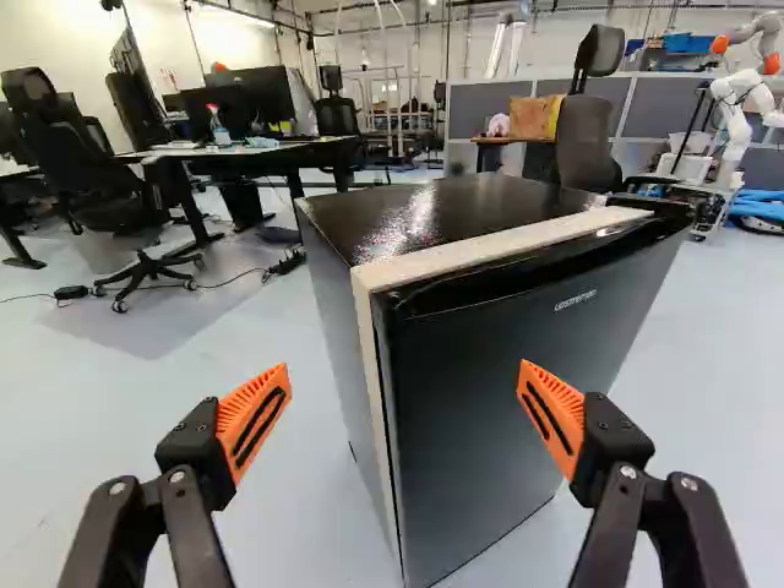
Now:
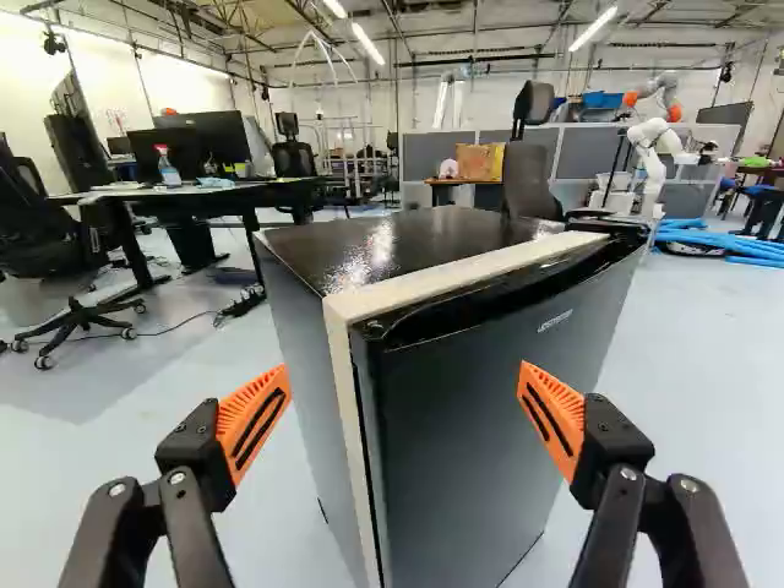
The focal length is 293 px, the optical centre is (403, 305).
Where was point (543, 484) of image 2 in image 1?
hidden
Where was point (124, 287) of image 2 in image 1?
[184, 242]
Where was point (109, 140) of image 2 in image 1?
[165, 97]
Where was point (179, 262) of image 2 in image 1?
[231, 220]
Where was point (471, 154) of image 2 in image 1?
[524, 109]
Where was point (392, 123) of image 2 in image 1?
[441, 71]
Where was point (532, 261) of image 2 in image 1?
[557, 239]
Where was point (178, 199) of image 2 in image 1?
[228, 159]
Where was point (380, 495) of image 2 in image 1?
[395, 439]
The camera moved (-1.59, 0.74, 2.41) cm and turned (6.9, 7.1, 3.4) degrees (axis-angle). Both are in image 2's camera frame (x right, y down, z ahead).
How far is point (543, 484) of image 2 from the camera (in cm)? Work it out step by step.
Match in image 1: hidden, so can't triangulate
Depth by eye ≈ 56.6 cm
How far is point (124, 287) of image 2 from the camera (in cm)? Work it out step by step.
Match in image 1: (184, 242)
Lens distortion: small
Without the rotation = (184, 242) rotated by (-6.9, -7.1, -3.4) degrees = (123, 289)
Disparity in y = 289 - 287 = 2 px, too small to triangulate
Depth by eye ≈ 238.4 cm
